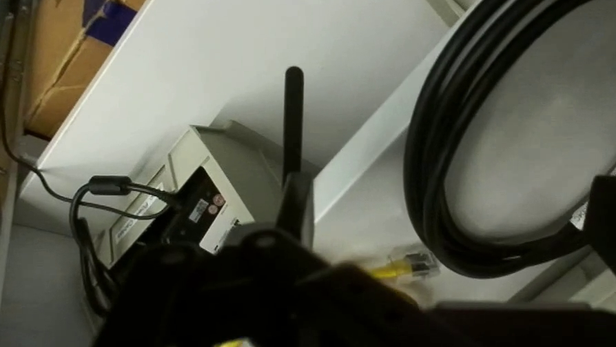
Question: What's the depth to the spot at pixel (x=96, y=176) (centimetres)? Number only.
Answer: 46.2

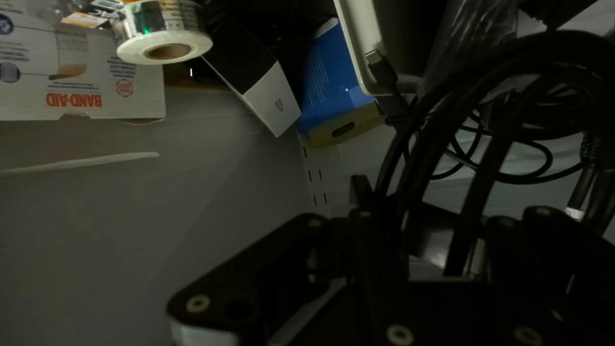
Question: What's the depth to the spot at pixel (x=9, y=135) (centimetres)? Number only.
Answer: 24.4

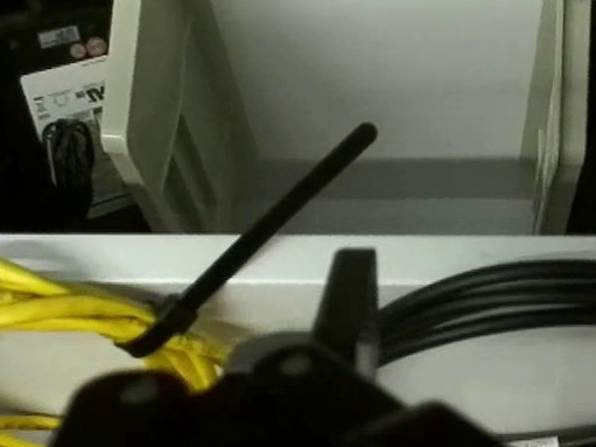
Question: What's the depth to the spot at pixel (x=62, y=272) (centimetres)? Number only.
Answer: 28.3

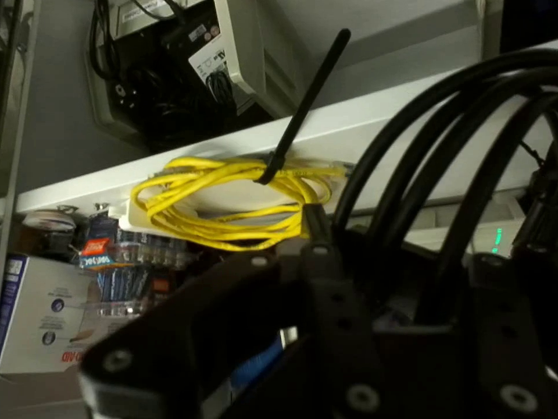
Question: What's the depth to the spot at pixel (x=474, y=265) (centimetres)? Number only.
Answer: 12.1

